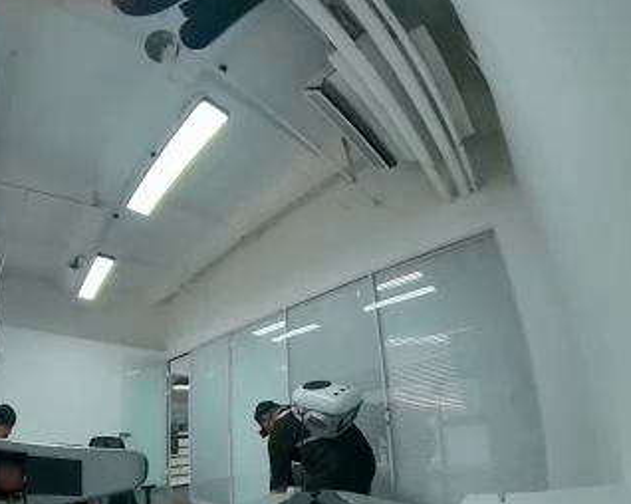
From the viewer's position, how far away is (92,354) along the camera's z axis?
3.910 metres

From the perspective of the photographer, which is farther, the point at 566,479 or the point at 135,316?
the point at 135,316

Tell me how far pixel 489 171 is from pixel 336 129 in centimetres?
131.7

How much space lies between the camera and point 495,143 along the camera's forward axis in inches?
92.58

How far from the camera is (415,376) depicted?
2.030m

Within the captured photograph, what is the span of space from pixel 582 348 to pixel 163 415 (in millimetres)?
5565

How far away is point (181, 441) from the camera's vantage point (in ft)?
12.959

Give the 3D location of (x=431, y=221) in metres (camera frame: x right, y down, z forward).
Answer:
(0.950, -0.282, 2.471)

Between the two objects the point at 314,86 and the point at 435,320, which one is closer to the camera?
the point at 314,86

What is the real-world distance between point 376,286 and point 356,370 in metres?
0.743

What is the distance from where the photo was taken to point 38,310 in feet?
11.747

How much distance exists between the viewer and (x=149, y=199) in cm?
222.9

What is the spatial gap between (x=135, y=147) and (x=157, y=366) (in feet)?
12.483

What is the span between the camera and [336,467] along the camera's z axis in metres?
1.355

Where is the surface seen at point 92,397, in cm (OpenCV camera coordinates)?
(-345.9, 198.2, 357.6)

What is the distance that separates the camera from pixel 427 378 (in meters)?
1.968

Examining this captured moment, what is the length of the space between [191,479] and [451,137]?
193.97 inches

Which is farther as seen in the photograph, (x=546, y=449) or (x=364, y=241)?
(x=364, y=241)

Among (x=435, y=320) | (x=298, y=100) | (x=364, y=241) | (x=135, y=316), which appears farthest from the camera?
(x=135, y=316)

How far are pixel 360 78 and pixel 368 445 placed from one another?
83.79 inches

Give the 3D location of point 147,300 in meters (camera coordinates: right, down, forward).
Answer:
(-2.966, 0.726, 4.913)

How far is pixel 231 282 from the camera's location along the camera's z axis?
411.4cm

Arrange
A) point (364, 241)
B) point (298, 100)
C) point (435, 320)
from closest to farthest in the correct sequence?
point (435, 320) < point (298, 100) < point (364, 241)
